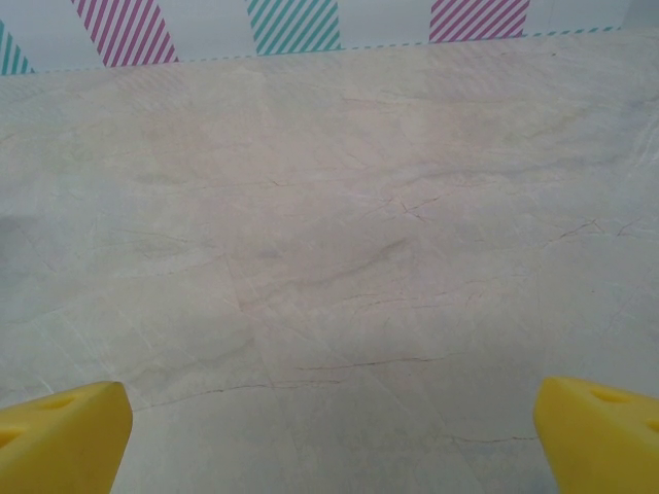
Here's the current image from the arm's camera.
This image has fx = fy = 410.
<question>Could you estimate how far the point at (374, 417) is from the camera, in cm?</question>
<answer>~16.4 cm</answer>
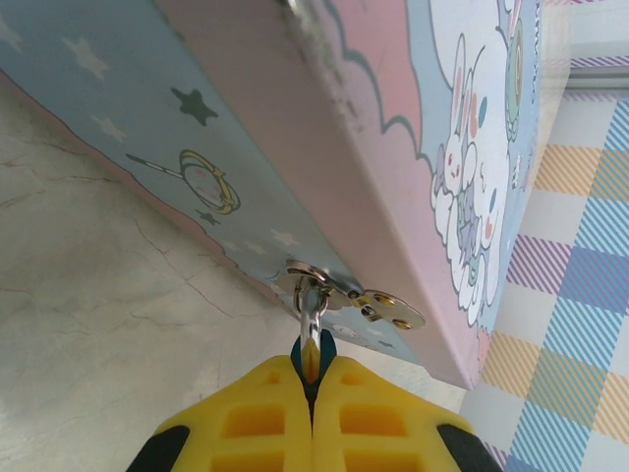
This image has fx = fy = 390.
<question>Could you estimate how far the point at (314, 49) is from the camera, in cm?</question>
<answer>~3.8 cm</answer>
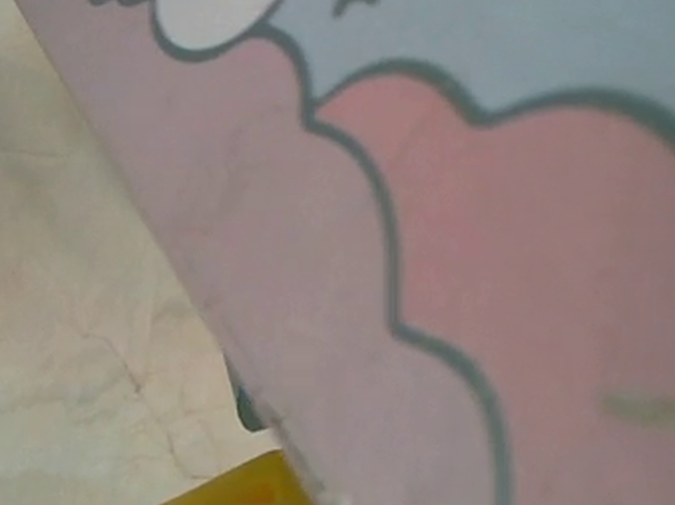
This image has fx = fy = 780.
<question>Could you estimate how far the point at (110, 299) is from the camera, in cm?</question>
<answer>~21.2 cm</answer>
